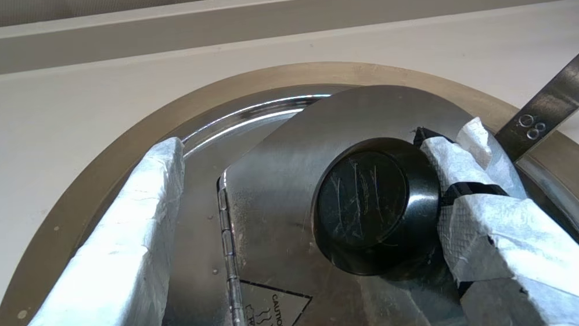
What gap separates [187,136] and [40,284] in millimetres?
98

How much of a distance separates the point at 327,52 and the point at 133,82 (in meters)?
0.134

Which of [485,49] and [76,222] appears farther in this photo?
[485,49]

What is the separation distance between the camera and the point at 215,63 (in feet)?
0.847

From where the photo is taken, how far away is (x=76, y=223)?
0.561 ft

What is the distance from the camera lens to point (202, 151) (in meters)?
0.201

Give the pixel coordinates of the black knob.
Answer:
(376,204)

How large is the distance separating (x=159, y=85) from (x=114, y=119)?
3.8 cm

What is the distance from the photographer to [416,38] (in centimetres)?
26.4

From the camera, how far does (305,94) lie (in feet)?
0.721

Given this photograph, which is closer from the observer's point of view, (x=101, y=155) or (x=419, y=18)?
(x=101, y=155)

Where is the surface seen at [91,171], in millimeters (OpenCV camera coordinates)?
(-104, 5, 190)

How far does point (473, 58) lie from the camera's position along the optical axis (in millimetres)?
251

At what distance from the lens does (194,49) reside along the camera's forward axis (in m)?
0.266

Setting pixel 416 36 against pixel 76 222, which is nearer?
pixel 76 222

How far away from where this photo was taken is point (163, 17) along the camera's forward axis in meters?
0.243

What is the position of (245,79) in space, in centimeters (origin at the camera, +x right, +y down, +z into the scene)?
(-2.8, -5.2, 23.4)

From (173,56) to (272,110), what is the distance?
0.096 m
